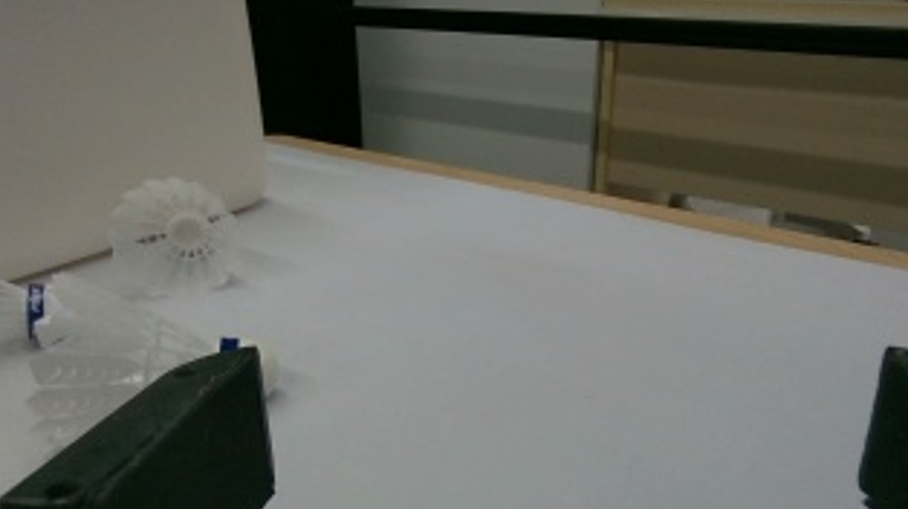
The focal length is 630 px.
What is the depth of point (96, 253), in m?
0.375
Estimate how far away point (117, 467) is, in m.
0.063
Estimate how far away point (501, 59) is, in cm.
153.3
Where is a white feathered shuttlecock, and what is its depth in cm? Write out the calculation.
Position in the image: (169, 232)
Edges: (172, 180), (172, 290)
Size in pixels = 290 - 180 = 110 px
Real size ≈ 6.0 cm
Distance from the camera = focal length · real size / size in pixels = 630 · 6.0 / 110 = 34.4 cm
